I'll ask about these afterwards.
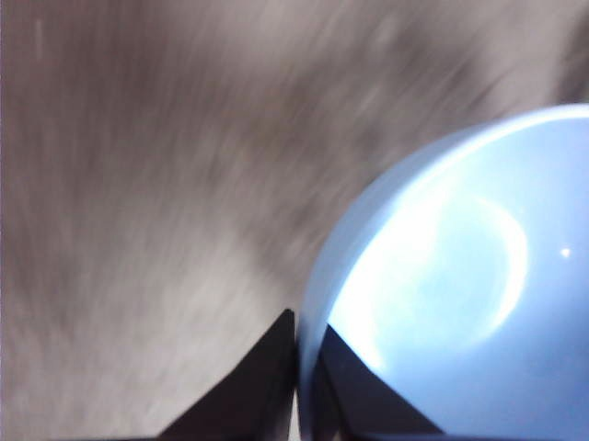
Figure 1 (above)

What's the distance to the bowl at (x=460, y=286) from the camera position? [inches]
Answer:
~6.7 in.
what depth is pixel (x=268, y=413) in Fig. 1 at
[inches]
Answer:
~3.0 in.
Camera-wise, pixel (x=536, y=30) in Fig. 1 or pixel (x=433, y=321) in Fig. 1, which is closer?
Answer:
Pixel (x=433, y=321) in Fig. 1.
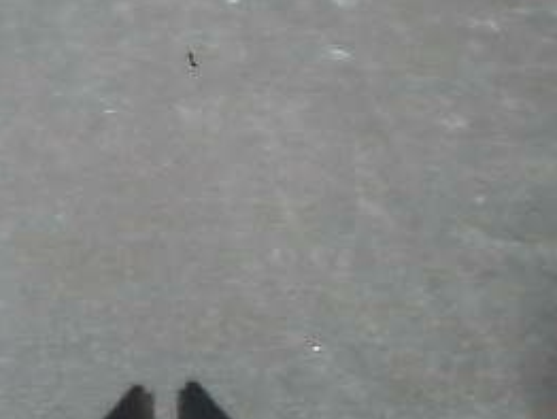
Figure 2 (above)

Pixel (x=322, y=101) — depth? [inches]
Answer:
~17.9 in.
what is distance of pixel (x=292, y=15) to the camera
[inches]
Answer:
~21.0 in.
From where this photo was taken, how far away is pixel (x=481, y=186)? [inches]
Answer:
~16.0 in.
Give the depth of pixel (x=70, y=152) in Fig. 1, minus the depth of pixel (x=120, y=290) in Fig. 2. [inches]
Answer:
-7.3 in.
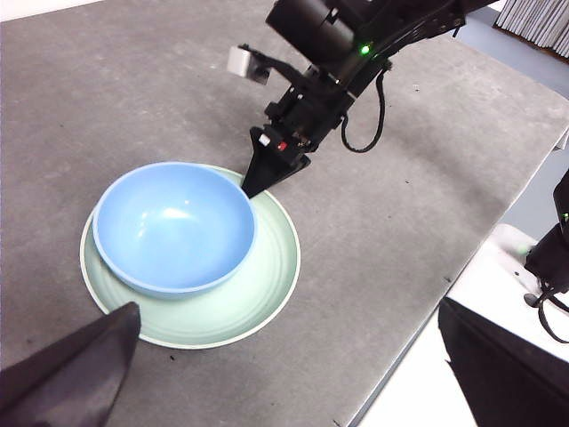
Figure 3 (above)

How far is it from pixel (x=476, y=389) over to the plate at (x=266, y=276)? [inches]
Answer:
~13.3 in.
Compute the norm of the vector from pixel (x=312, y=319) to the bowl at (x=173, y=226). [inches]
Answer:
~7.0 in.
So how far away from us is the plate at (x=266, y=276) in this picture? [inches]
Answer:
~16.9 in.
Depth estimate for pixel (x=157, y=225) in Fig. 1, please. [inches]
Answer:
~6.1 in.
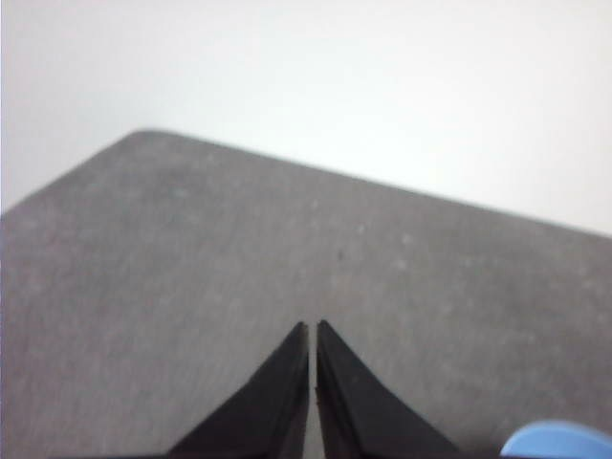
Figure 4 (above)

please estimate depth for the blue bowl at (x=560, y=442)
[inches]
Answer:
~11.0 in.
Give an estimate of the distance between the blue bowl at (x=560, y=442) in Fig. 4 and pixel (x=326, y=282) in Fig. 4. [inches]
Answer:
~9.6 in.
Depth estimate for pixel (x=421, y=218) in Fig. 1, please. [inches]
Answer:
~6.4 in.
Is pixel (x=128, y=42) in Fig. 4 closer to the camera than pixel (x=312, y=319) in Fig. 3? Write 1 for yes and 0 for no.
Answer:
0
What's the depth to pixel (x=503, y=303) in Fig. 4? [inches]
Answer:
~19.8 in.
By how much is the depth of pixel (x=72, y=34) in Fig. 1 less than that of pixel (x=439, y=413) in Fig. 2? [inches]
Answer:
6.4 in.
